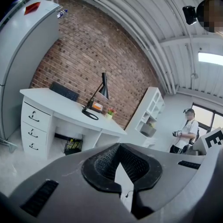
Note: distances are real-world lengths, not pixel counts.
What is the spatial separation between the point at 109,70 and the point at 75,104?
0.77m

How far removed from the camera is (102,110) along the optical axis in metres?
1.23

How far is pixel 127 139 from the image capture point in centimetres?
143.0

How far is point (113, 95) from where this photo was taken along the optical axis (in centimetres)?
123.1

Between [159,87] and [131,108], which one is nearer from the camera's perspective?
[131,108]

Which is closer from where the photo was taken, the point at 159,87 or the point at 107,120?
the point at 107,120

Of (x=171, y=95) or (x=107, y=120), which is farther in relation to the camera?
(x=171, y=95)

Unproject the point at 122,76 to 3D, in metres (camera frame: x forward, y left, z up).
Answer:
(1.173, -0.214, 0.672)

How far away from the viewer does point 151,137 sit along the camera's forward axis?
4.213 ft

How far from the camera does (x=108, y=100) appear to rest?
1223 millimetres

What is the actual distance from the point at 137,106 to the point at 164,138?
138.1cm

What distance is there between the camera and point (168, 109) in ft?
6.11

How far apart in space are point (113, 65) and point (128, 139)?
5.010ft

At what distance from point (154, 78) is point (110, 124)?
6.036ft

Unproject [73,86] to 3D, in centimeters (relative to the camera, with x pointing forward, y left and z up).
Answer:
(89.7, 56.8, 37.1)

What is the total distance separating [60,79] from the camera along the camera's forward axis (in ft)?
2.57

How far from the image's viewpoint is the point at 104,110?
4.109 ft
